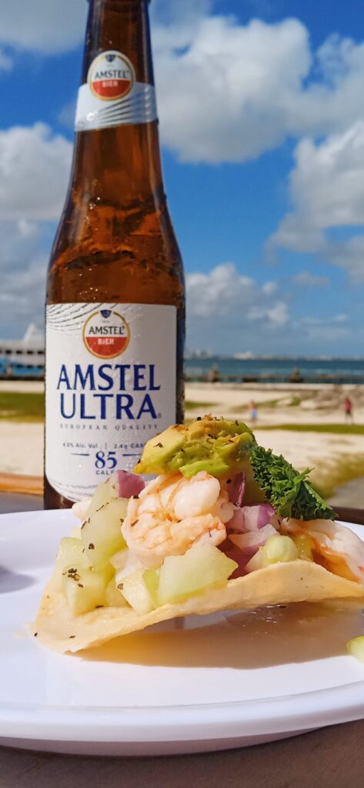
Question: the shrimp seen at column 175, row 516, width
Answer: 0.026 m

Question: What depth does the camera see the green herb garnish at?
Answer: 0.388 m

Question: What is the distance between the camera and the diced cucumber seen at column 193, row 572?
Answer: 0.363 m

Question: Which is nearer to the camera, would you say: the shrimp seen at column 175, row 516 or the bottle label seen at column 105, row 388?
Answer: the shrimp

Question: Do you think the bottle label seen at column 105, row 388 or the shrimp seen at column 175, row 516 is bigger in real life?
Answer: the bottle label

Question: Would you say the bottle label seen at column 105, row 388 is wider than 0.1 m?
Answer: no

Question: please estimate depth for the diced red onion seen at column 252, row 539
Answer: 0.383 m

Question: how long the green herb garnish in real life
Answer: 0.037 m

